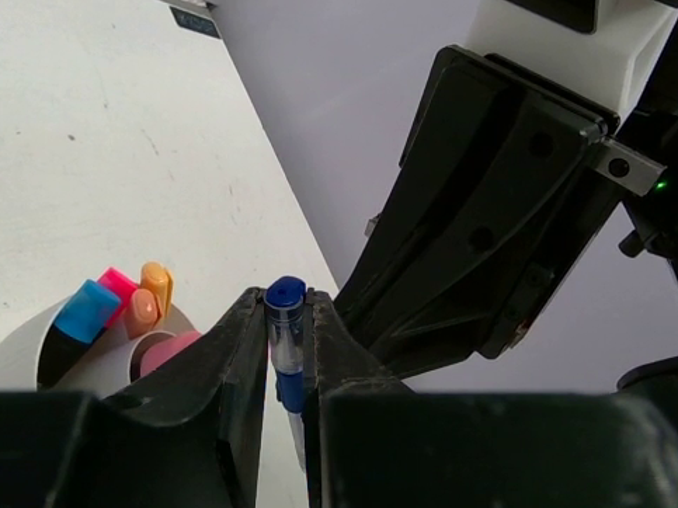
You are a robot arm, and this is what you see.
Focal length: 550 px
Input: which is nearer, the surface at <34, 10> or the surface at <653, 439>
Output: surface at <653, 439>
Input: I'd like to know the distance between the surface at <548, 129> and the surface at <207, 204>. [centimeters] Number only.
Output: 54.0
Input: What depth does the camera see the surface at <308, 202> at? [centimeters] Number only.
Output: 92.1
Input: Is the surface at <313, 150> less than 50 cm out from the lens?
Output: Nope
